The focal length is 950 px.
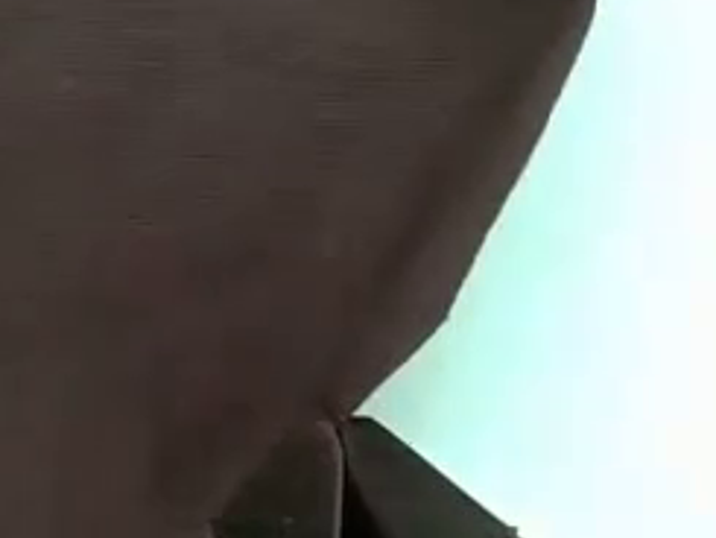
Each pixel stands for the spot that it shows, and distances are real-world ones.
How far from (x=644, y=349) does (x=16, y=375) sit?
0.318 feet

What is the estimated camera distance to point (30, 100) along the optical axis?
0.130 m

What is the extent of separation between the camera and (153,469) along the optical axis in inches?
5.29

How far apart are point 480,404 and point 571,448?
0.016 metres

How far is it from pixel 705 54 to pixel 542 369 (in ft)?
0.179

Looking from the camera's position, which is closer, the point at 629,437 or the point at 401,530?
the point at 401,530

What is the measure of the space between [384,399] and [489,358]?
1.8 cm

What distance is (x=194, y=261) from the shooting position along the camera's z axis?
5.24 inches

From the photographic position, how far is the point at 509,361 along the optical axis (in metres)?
0.152

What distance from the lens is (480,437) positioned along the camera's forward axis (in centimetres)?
15.3

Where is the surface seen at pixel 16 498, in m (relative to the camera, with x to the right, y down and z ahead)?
(-0.050, 0.034, 0.133)

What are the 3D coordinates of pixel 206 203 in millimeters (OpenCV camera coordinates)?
(-22, -9, 133)

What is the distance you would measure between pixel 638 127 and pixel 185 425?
0.083m

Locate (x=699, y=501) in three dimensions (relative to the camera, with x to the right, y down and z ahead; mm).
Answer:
(54, 38, 158)

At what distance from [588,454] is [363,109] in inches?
2.62

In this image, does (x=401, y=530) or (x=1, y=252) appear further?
(x=1, y=252)

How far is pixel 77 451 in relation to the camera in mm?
134

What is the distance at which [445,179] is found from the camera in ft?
0.439

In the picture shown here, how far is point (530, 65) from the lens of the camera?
13.3cm

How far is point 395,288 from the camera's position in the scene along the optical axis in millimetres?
134
